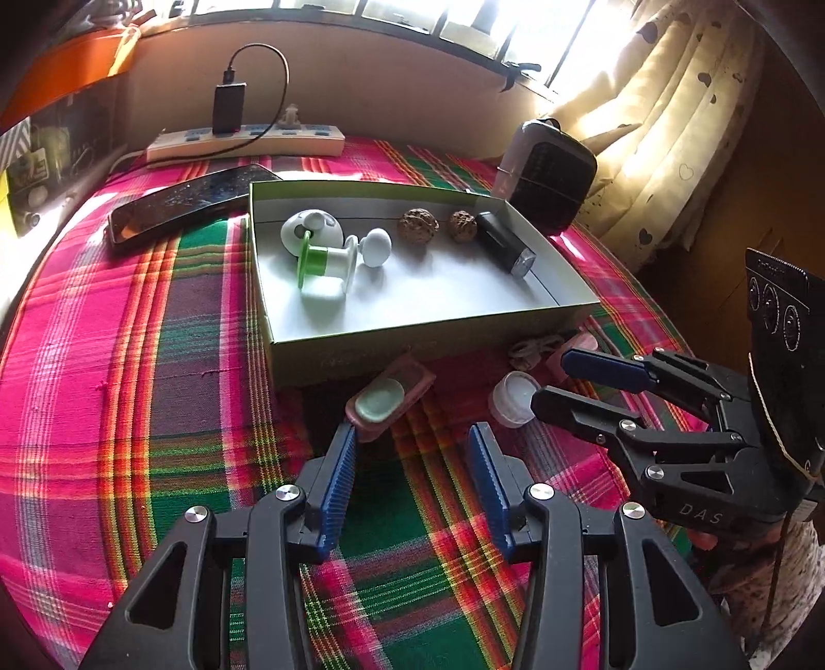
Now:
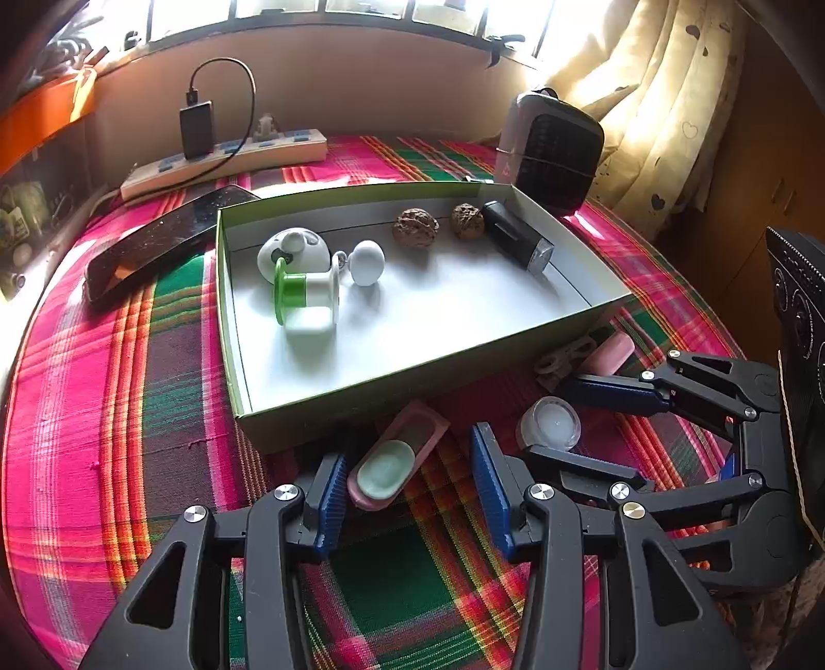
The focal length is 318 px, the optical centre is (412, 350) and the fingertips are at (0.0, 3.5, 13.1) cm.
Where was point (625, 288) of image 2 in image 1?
[597, 300]
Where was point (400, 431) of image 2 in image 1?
[393, 373]
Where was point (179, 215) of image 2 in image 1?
[206, 182]
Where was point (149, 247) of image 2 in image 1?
[176, 205]
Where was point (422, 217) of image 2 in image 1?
[425, 216]
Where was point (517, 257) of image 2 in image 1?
[502, 262]
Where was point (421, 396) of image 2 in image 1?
[414, 354]
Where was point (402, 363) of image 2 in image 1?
[403, 322]
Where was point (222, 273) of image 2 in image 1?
[251, 236]
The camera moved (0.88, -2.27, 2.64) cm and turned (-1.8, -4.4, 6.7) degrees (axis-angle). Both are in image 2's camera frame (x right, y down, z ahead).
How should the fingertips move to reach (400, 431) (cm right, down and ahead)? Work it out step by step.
Same point in image 1: (393, 373)
Lens distortion: small
Corrected for the turn = (393, 373) rotated by (1.8, 4.4, -6.7) degrees = (420, 364)
Shift in y = 364 − 431 = -67 px
Pixels from centre = 364 − 350 = 14 px
Depth = (focal length × move down − pixels from centre × move ahead) / shift = (318 × (-2.27) − 14 × 2.64) / (-67) = (-721.86 − 36.96) / (-67) = -758.82 / (-67) = 11.3 cm
Right of the camera = (x − centre x) × depth / focal length = (400 − 412) × 11.3 / 318 = -0.4 cm
Down from the camera = (y − centre y) × depth / focal length = (431 − 350) × 11.3 / 318 = 2.9 cm
Offset = (right, down, depth) − fingertips = (-0.4, 2.9, 11.3) − (0.0, 3.5, 13.1) = (-0.4, -0.6, -1.8) cm
Is that point where the fingertips would close? yes
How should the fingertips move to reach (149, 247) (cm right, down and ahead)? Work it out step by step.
Same point in image 1: (176, 205)
Lens distortion: too large to triangulate
Estimated depth ≈ 16.4 cm
Right of the camera ≈ -19.2 cm
Down from the camera ≈ -7.6 cm
Offset = (right, down, depth) − fingertips = (-19.2, -7.6, 16.4) − (0.0, 3.5, 13.1) = (-19.2, -11.1, 3.3) cm
Is that point where the fingertips would close? no
